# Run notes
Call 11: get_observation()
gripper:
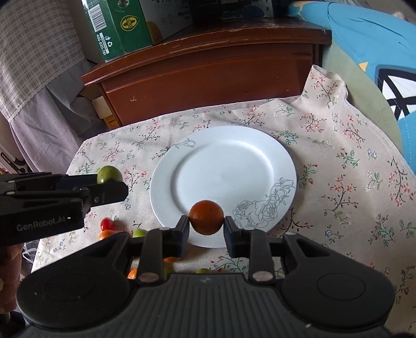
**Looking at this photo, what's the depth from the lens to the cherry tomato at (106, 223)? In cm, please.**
24.5cm

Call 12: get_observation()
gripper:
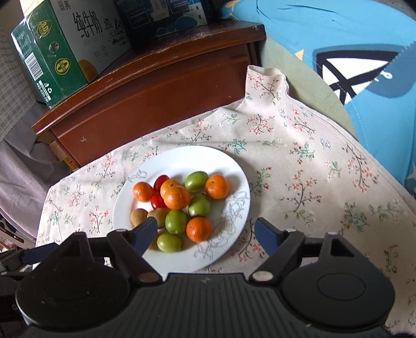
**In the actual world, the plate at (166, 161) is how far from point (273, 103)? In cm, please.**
21.4cm

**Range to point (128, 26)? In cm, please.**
39.9cm

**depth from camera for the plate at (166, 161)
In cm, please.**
31.7cm

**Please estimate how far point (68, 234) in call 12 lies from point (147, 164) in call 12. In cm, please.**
21.1cm

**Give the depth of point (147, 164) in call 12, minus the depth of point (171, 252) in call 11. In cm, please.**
22.4cm

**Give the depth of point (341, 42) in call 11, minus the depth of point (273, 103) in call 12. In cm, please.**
-12.6cm

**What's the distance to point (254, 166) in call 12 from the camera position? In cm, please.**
27.9cm

